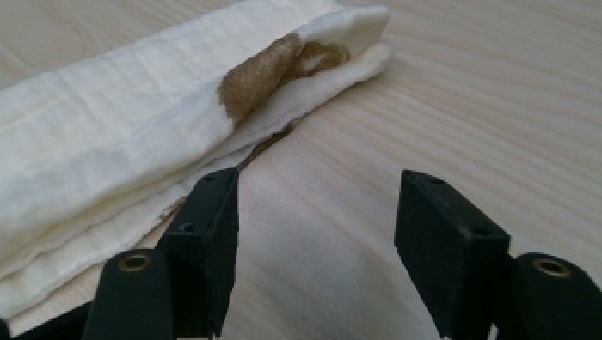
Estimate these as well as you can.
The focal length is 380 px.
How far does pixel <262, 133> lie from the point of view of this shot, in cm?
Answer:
about 14.8 cm
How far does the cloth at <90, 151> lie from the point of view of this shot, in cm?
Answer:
about 13.1 cm
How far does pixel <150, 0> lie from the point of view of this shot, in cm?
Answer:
about 19.6 cm
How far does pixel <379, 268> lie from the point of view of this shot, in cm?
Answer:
about 12.2 cm
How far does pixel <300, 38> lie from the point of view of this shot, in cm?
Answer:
about 13.9 cm
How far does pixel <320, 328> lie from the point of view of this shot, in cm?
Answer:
about 11.1 cm
